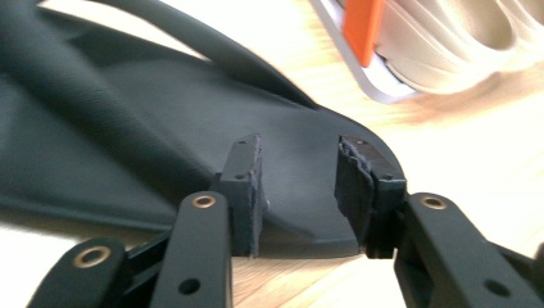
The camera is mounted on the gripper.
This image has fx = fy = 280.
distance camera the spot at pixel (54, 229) 12.3 cm.
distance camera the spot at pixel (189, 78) 18.2 cm.
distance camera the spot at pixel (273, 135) 18.4 cm.
